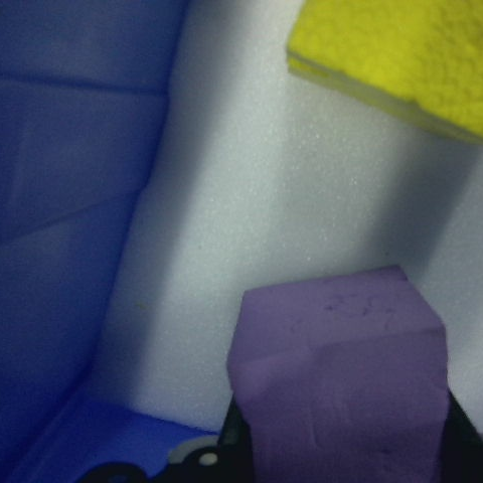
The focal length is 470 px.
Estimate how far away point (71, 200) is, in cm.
11.7
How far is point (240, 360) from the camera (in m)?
0.121
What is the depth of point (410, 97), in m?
0.102
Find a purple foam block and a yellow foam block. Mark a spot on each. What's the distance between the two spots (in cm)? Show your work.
Purple foam block: pixel (337, 362), depth ~ 12.0 cm
Yellow foam block: pixel (467, 69), depth ~ 10.1 cm
Offset in the image plane ~ 7.3 cm
Depth offset = 12.0 - 10.1 = 1.9 cm
Straight-line distance = sqrt(offset in the image plane**2 + depth offset**2) = sqrt(7.3**2 + 1.9**2) = 7.5 cm
